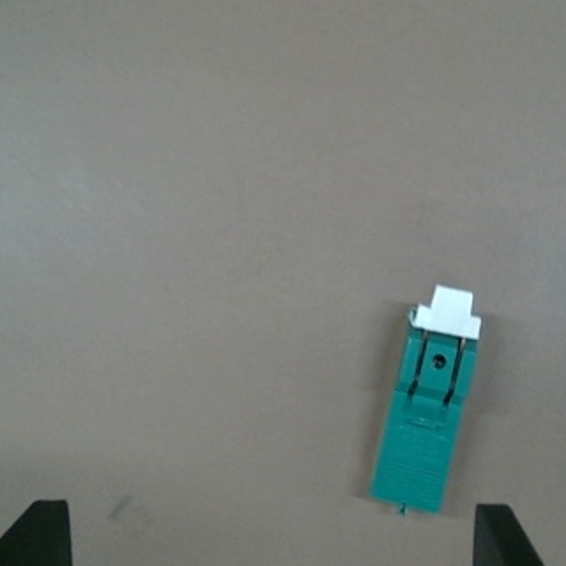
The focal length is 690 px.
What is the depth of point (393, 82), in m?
0.474
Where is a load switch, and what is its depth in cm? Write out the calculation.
Position in the image: (428, 402)
Opposite edges: (394, 391), (463, 408)
Apparent size = √((463 - 394)² + (408 - 391)²) = 71 px
True size ≈ 4.3 cm
Depth = focal length × true size / apparent size = 690 × 4.3 / 71 = 41.8 cm
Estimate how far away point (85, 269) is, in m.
0.477
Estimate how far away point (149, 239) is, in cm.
47.6
